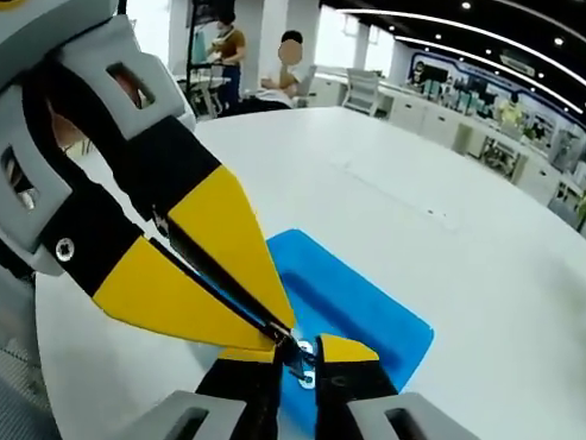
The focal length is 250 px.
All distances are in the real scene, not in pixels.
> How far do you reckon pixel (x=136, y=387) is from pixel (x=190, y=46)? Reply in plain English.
Between pixel (x=136, y=387) and pixel (x=190, y=46), the distance is 184.3 cm.
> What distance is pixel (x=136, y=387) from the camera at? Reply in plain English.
Pixel (x=136, y=387) lies at roughly 14.6 cm from the camera.
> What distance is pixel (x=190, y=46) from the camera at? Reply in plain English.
Pixel (x=190, y=46) sits 131.1 cm from the camera.
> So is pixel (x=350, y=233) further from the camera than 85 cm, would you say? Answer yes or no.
No.
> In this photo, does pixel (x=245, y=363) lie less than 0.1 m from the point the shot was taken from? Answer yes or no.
Yes.
